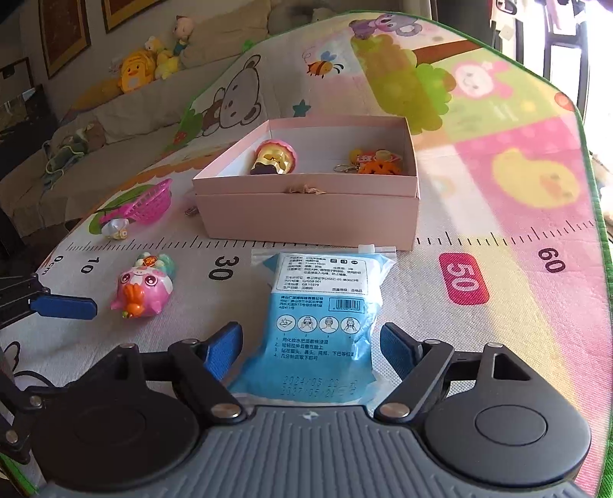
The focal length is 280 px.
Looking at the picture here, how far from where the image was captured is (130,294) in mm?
185

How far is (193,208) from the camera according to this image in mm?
340

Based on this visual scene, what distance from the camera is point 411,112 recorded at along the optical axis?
16.26 inches

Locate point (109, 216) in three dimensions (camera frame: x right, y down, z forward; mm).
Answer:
(-302, -63, 348)

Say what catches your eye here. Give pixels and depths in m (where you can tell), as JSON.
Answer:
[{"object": "orange keychain charm", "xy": [377, 163], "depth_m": 0.306}, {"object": "open pink box", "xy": [307, 211], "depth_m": 0.231}, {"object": "play mat", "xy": [498, 238], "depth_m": 0.231}, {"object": "pink pig toy", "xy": [144, 287], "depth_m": 0.192}, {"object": "blue-and-white packet", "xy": [322, 318], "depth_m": 0.122}, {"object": "pink net scoop", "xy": [144, 205]}]

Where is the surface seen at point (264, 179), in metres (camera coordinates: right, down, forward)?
(-0.037, -0.065, 0.223)

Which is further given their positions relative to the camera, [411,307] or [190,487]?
[411,307]

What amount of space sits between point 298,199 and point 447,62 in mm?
424

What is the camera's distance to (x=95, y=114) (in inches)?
48.88

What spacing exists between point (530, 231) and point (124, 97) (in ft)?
6.023

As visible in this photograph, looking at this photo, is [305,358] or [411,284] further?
[411,284]

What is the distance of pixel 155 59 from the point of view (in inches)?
45.85

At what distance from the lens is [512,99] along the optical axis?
0.318 metres

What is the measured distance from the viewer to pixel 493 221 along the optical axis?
0.816 ft

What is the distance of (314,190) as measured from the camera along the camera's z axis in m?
0.215

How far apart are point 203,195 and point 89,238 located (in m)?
0.248

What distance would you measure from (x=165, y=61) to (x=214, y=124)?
916 mm

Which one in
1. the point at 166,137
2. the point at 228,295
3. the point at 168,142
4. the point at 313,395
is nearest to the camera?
the point at 313,395
